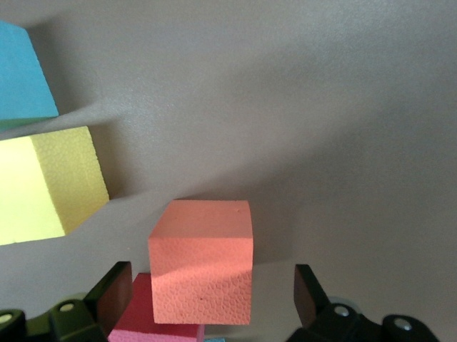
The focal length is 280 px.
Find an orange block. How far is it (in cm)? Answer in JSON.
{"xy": [202, 262], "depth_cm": 16.0}
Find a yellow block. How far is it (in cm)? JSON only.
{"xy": [46, 185], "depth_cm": 15.1}
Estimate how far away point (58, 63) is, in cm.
19.0
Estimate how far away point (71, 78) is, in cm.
19.2
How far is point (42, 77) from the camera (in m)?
0.19
